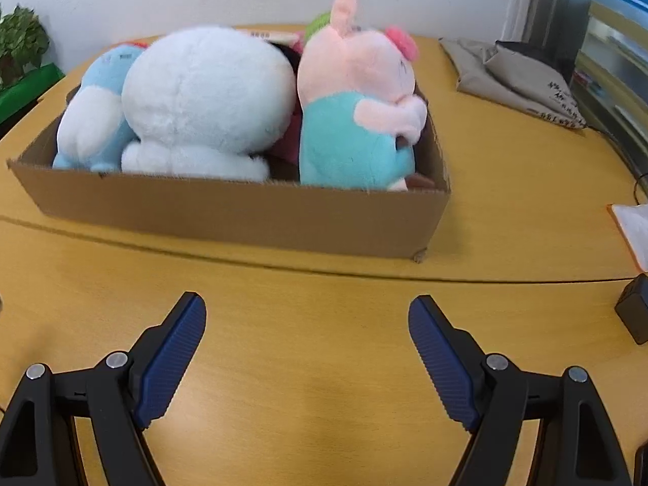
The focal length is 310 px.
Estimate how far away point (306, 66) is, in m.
0.22
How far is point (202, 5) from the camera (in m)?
0.75
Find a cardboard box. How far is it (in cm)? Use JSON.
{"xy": [280, 213], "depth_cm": 22.1}
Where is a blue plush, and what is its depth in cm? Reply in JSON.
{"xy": [94, 133], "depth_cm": 25.0}
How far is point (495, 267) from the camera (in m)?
0.24
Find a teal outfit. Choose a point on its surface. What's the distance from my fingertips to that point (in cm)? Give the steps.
Where the fingertips would meet: pixel (308, 296), depth ≈ 12.9 cm
Teal outfit: pixel (339, 154), depth ≈ 20.7 cm
Ahead = object depth - fingertip depth = 20.7 - 12.9 = 7.8 cm
Right of the fingertips ≈ 2.1 cm
Down from the fingertips ≈ -7.4 cm
Distance = √(ahead² + right² + down²) = √(7.8² + 2.1² + (-7.4)²) = 11.0 cm
